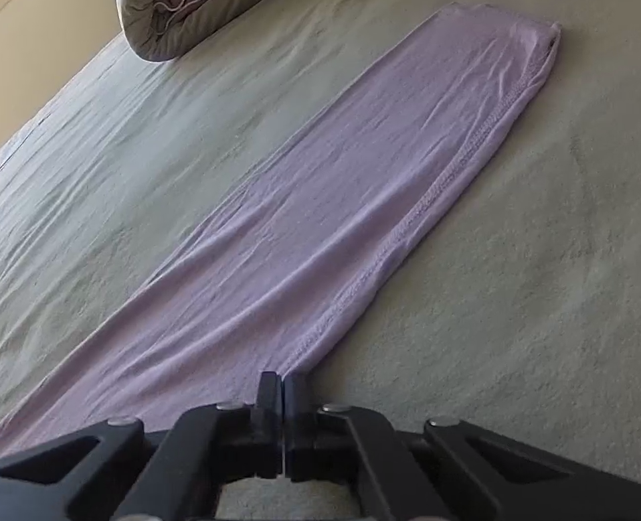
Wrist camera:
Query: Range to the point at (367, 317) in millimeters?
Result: 170 mm
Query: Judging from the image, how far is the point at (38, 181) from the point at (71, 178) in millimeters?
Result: 148 mm
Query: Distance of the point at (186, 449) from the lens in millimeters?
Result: 78 mm
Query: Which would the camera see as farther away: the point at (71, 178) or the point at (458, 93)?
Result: the point at (71, 178)
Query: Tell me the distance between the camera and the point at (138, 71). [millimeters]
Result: 650 mm
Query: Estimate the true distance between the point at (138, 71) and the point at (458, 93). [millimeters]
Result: 574 mm
